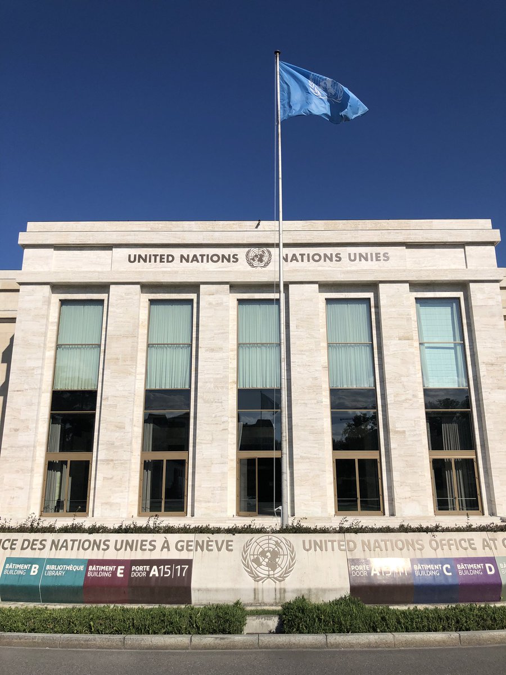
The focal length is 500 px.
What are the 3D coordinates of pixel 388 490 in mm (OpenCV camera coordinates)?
(5867, 6623, 21812)

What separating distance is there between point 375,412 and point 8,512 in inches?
648

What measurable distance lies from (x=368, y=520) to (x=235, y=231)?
14428 mm

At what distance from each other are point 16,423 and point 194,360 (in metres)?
8.26

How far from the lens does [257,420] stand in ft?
74.0

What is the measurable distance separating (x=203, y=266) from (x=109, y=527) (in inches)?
482

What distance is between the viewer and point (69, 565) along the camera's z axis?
14211mm

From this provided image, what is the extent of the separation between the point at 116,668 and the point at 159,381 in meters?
14.7

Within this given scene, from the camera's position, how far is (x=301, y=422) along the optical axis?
22.1m

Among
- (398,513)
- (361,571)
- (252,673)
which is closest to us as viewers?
(252,673)

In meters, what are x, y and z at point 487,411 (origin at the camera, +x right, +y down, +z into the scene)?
(10.40, 3.27, 22.27)

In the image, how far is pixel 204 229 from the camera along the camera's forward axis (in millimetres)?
24688

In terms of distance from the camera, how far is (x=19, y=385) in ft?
74.0

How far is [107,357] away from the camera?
75.5 feet

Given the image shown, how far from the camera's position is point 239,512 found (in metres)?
21.7

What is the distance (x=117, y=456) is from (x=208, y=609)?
38.6 feet

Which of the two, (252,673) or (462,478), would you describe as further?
(462,478)

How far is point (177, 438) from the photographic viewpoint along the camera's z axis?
22469 mm

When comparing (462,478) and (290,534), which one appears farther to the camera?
(462,478)

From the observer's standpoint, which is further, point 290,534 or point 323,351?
point 323,351

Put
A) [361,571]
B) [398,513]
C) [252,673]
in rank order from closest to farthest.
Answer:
1. [252,673]
2. [361,571]
3. [398,513]

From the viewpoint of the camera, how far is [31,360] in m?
22.9

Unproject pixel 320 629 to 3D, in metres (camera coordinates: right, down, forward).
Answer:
(1.40, 6.11, 10.51)
